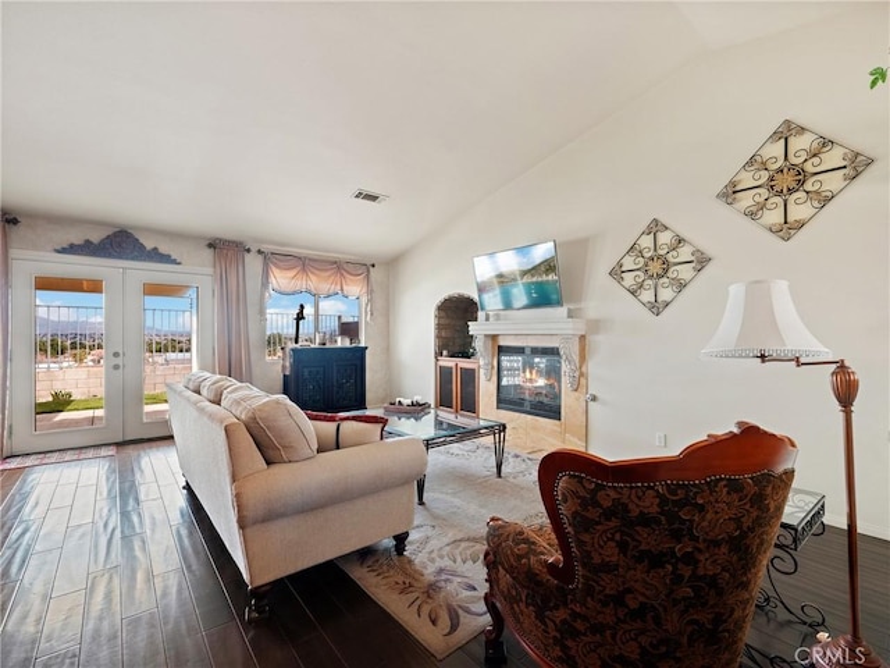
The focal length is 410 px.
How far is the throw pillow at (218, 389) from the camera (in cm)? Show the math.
Endpoints: (228, 376), (206, 399)
Real size ≈ 19.7 cm
Size in the image = √((228 - 206)² + (399 - 376)²) = 32 px
Depth = focal length · real size / size in the image = 410 · 19.7 / 32 = 252.4 cm
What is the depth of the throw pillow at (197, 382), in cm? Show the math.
Endpoints: (208, 371), (192, 392)
Real size ≈ 19.9 cm
Size in the image = √((208 - 192)² + (392 - 371)²) = 26 px
Depth = focal length · real size / size in the image = 410 · 19.9 / 26 = 313.8 cm
